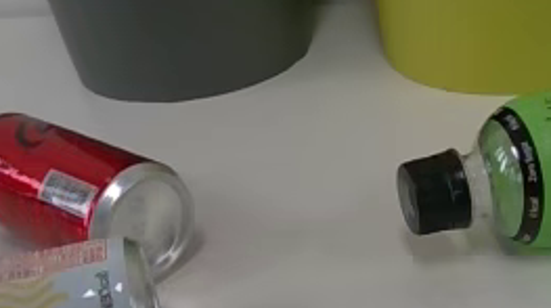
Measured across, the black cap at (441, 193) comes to 3 cm.
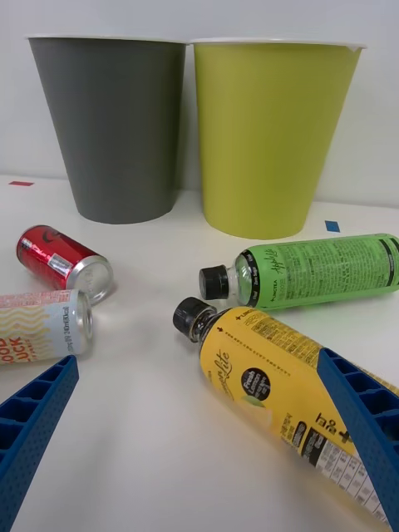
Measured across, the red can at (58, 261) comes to 5 cm.
